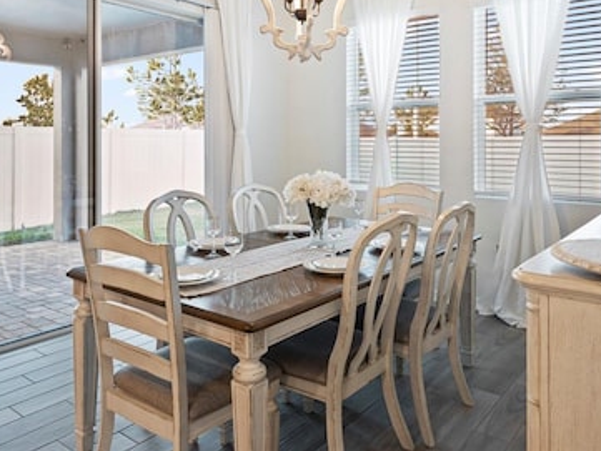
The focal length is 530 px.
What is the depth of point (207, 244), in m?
2.585
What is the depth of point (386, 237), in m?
2.724
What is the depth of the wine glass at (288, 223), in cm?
298.6
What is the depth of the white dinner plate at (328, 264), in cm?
215.6
